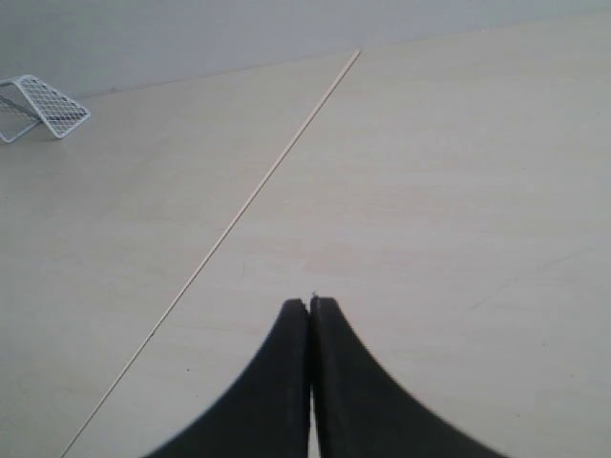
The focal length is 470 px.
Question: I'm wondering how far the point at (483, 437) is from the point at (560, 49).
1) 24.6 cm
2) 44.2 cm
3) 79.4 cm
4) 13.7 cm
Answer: 2) 44.2 cm

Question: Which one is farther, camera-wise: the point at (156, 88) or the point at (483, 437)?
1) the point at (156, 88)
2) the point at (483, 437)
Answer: 1) the point at (156, 88)

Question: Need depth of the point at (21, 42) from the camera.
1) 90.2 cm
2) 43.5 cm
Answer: 1) 90.2 cm

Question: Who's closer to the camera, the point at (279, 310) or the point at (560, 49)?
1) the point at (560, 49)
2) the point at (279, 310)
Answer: 2) the point at (279, 310)

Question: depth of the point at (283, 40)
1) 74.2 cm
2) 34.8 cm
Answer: 1) 74.2 cm

